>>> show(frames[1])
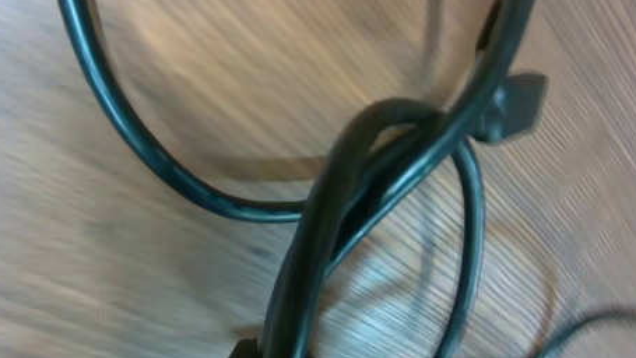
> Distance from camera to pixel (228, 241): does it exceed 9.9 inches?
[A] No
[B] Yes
A
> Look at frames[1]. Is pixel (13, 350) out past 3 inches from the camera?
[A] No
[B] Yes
B
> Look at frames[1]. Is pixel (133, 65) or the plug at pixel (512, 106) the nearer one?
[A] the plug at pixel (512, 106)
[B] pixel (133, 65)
B
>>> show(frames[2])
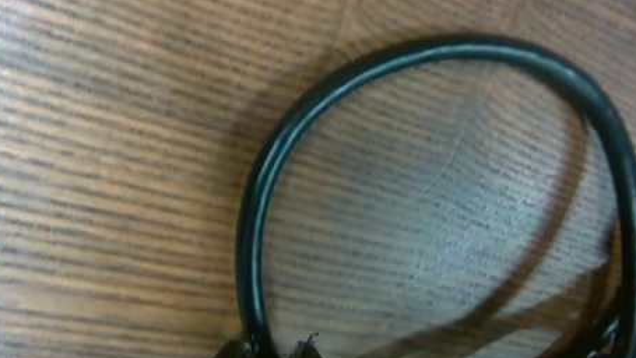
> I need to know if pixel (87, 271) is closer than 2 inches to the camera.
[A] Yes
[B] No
B
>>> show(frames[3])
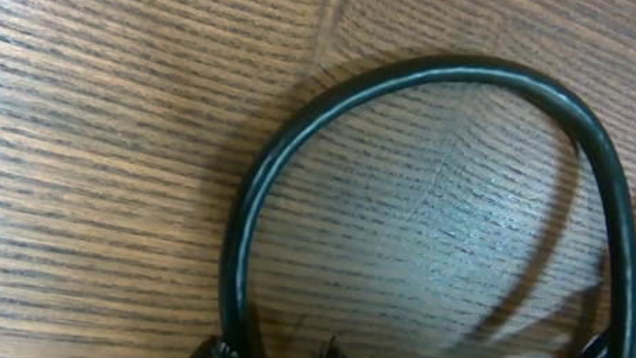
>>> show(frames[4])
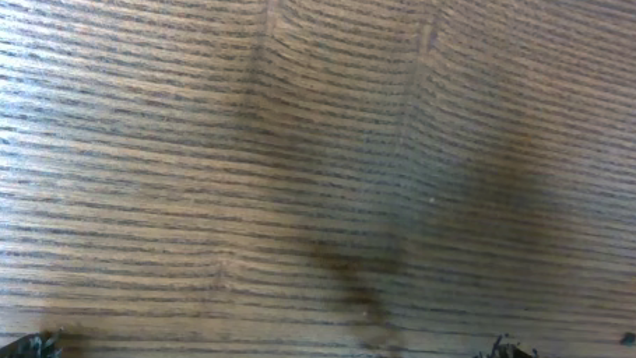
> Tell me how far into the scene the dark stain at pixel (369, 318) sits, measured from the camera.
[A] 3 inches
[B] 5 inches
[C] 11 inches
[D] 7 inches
B
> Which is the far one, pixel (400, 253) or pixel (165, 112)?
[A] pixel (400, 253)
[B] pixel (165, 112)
A
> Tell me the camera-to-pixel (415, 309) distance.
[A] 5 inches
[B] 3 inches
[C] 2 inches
A
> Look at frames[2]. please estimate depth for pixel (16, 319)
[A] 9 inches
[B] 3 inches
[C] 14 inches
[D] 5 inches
B
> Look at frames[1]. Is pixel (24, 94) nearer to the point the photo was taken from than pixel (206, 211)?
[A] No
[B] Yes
B
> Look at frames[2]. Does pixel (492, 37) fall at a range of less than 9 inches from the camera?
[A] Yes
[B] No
A
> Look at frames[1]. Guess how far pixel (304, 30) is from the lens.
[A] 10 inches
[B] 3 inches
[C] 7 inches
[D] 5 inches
D
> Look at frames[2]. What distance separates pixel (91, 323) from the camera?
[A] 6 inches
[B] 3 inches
B
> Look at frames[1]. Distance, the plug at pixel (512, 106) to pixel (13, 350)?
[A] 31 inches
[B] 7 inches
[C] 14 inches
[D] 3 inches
B
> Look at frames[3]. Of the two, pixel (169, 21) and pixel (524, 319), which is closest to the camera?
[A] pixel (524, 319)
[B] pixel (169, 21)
B
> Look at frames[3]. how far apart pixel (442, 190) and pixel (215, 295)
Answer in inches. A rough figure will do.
2 inches
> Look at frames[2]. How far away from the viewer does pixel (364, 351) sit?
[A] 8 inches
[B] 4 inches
B
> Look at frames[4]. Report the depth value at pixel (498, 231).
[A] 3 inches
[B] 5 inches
B
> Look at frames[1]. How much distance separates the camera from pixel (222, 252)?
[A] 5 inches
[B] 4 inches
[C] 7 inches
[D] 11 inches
A
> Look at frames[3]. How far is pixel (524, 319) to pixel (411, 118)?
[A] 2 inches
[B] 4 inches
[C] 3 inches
C
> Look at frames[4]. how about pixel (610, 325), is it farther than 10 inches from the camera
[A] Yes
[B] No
B
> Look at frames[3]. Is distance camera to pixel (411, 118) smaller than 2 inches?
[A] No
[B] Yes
A
